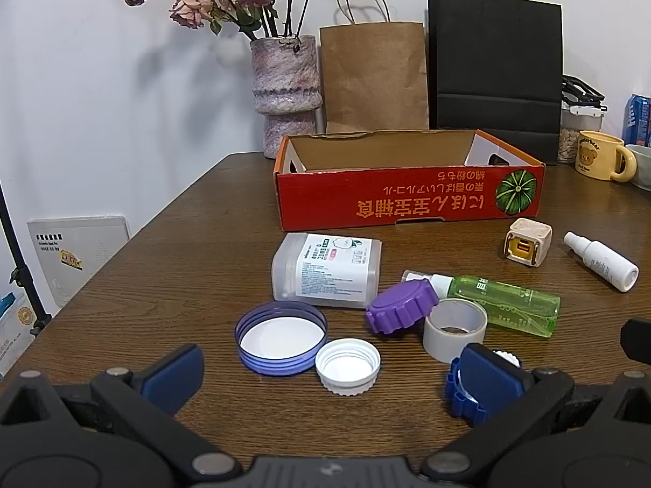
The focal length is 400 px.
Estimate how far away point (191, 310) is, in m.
0.331
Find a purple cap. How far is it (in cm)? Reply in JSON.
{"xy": [402, 306], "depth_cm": 26.7}
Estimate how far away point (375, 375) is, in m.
0.243
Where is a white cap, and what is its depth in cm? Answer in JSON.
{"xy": [348, 367], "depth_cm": 24.9}
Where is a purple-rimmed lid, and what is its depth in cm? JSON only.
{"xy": [281, 339], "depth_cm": 28.9}
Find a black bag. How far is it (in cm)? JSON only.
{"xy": [495, 67], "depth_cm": 64.8}
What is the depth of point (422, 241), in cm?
43.1
